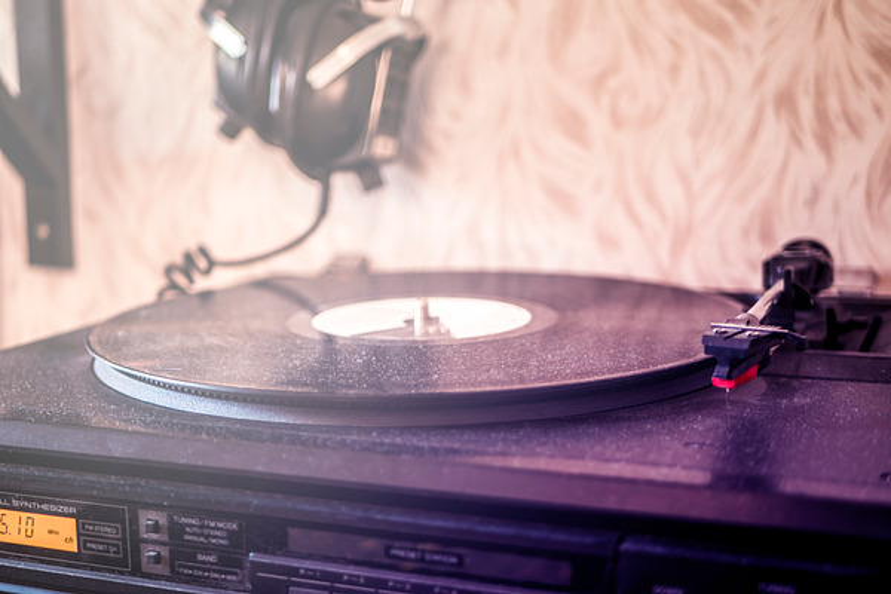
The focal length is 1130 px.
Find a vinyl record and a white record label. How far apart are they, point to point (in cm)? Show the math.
Vinyl record: pixel (413, 349), depth ≈ 48.6 cm
White record label: pixel (422, 318), depth ≈ 54.3 cm
Offset across the image ≈ 1.3 cm
Depth offset = 54.3 − 48.6 = 5.7 cm
Straight-line distance = √(offset across the image² + depth offset²) = √(1.3² + 5.7²) = 5.8 cm
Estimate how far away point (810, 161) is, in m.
0.635
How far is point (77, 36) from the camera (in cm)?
77.2
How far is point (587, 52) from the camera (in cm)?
67.0
